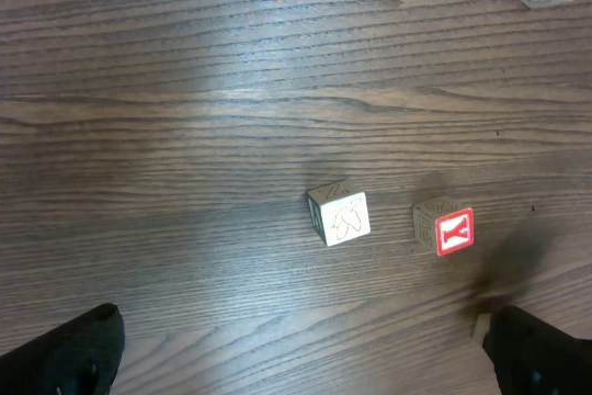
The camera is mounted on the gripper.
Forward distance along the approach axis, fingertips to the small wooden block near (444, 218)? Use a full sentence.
Looking down the gripper's axis, the fingertips are behind the small wooden block near (444, 218) by 5.6 in.
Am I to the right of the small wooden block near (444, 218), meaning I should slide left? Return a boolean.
false
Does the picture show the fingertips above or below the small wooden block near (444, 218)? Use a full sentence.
The fingertips appear below the small wooden block near (444, 218) in the picture.
